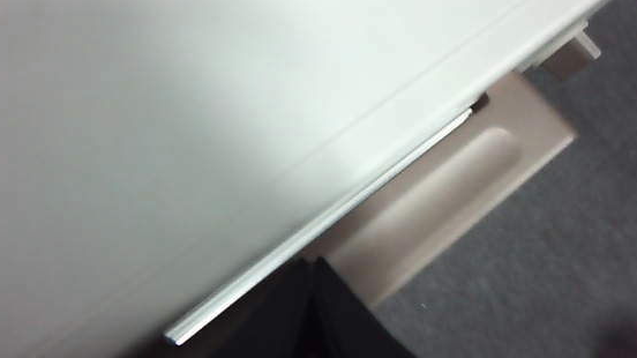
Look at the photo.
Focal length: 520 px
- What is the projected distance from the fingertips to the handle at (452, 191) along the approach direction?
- 0.018 m
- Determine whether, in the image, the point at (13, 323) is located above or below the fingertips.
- below
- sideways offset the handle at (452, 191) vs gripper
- right by 0.036 m
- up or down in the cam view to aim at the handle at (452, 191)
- up
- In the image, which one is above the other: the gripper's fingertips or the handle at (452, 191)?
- the handle at (452, 191)
